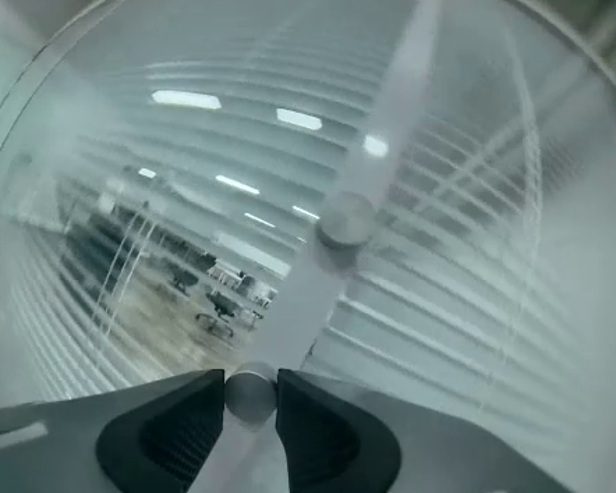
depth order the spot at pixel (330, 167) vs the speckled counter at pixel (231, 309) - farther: No speckled counter in view
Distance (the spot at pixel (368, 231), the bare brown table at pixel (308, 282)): Bare brown table not visible
